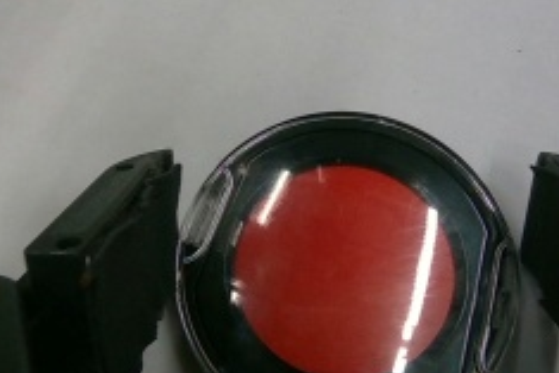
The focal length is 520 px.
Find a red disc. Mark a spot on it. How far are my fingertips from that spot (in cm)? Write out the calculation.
Where the fingertips would meet: at (351, 198), depth ~ 11.2 cm
Red disc: at (343, 262), depth ~ 8.3 cm
Ahead = object depth - fingertip depth = 8.3 - 11.2 = -2.9 cm
Right of the fingertips ~ -0.4 cm
Down from the fingertips ~ 0.9 cm
Total distance = sqrt(ahead**2 + right**2 + down**2) = sqrt((-2.9)**2 + (-0.4)**2 + 0.9**2) = 3.1 cm
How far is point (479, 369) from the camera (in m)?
0.08
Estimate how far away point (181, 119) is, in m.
0.11
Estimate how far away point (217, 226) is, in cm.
8.6
